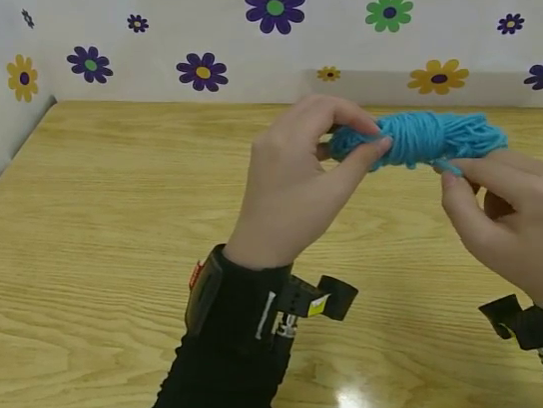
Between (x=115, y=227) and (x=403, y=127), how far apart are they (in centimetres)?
35.7

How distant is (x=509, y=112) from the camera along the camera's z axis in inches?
27.02

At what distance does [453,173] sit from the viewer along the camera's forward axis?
0.30m

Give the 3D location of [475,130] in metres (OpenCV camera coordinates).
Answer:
(0.124, -0.049, 0.310)

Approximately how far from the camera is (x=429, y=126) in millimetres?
317

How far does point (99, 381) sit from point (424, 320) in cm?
28.6

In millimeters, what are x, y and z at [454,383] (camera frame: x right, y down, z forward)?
(148, 161, 418)

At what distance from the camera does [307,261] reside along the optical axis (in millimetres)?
514

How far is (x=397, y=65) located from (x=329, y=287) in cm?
39.5

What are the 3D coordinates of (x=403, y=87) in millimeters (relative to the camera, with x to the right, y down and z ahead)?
(168, -165, 651)

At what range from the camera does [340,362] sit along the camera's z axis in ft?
1.42

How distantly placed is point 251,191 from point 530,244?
0.514ft

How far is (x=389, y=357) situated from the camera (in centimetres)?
43.4

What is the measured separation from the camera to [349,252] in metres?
0.52

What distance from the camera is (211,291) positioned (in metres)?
0.28

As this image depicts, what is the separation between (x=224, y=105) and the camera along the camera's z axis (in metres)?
0.71
